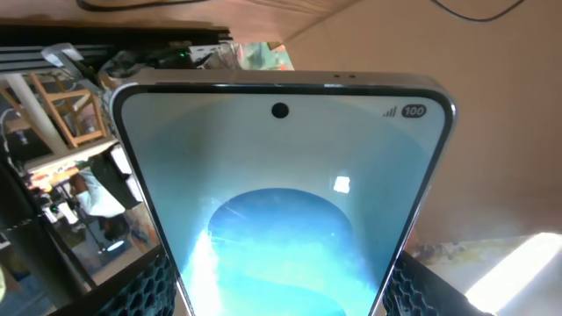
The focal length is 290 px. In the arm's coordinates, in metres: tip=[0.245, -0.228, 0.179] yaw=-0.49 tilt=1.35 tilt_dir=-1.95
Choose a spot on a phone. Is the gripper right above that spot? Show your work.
Phone: pixel (284, 158)
Going straight down, the gripper lands at: (278, 259)
Gap right in the image ≈ 0.019 m
Gap up in the image ≈ 0.022 m
Image right, in the arm's axes = (cos(yaw), sin(yaw)) = (cos(-0.49), sin(-0.49)) = (0.882, -0.471)
Image up, in the arm's axes = (-sin(yaw), cos(yaw)) = (0.471, 0.882)
Move = gap right * image right + gap up * image up = 0.019 * (0.882, -0.471) + 0.022 * (0.471, 0.882) = (0.027, 0.010) m
Goal = tip + move = (0.245, -0.228) + (0.027, 0.010) = (0.272, -0.218) m
Length of the move = sqrt(0.027^2 + 0.010^2) = 0.029 m
Lined up (within 0.02 m)? 0.029 >= 0.02, so no
